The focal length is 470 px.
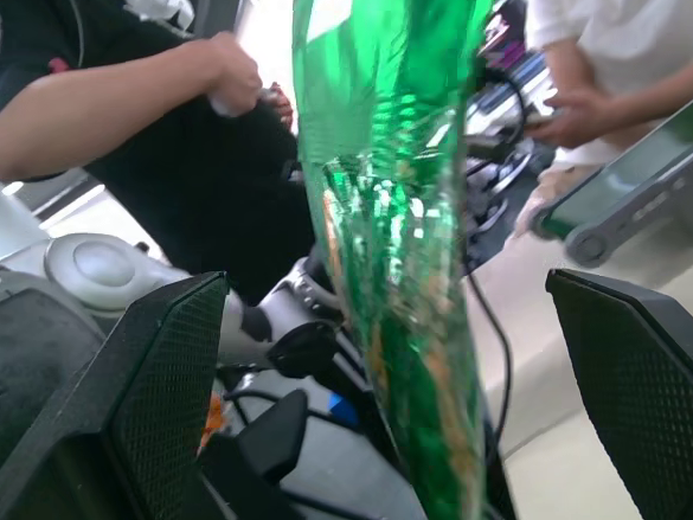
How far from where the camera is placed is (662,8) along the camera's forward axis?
2.658 ft

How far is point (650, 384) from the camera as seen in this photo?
70 millimetres

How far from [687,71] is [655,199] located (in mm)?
584

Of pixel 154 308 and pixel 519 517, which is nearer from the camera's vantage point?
pixel 154 308

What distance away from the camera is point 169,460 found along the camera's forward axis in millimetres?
70

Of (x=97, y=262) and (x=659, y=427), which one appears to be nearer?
(x=659, y=427)

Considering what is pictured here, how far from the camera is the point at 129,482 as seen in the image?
6.0cm

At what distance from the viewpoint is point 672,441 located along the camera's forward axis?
6.6 cm

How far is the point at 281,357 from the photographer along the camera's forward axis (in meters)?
0.407

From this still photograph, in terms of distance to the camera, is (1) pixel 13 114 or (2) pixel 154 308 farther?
(1) pixel 13 114

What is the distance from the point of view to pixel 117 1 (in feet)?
2.558

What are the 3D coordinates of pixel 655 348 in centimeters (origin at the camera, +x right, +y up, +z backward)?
(4.6, -1.3, -6.8)

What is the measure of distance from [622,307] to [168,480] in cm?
7.6

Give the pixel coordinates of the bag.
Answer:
(390,209)

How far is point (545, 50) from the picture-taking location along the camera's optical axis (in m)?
0.903

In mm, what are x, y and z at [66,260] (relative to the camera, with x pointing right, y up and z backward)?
(-174, 0, -290)

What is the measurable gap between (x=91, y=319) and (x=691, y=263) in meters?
0.451
